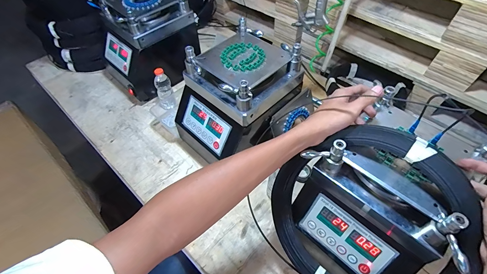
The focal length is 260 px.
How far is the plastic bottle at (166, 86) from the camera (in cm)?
82.1
